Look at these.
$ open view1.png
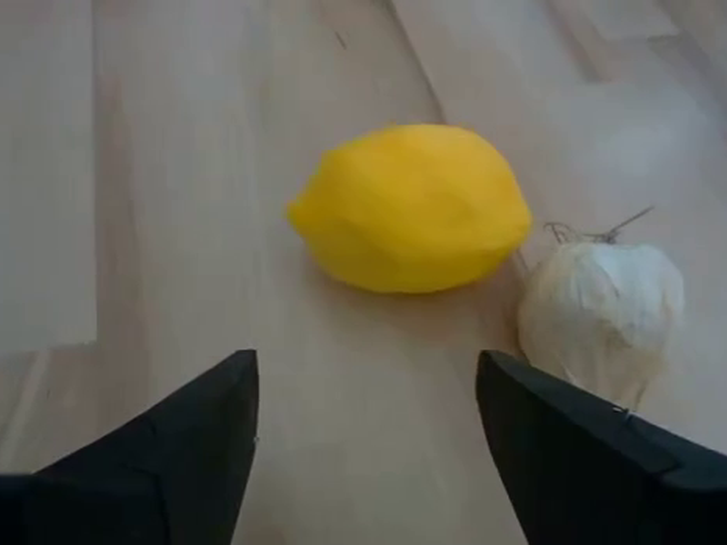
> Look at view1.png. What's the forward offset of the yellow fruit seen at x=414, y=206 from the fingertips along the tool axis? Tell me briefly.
About 3.6 cm.
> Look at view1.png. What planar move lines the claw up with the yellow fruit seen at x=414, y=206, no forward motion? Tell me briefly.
About 1.2 cm to the right and 2.8 cm up.
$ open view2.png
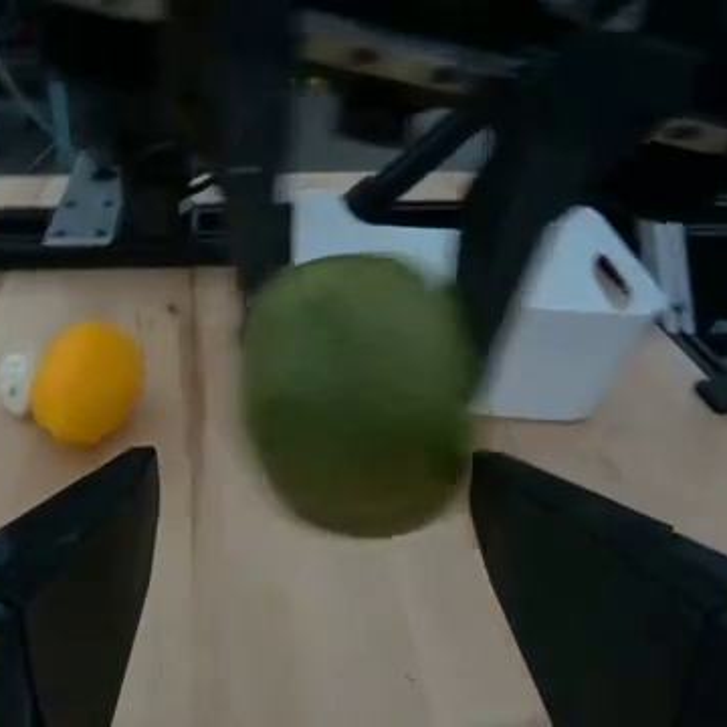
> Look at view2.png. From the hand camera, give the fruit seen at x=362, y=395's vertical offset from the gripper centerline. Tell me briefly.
1.9 cm up in the tool frame.
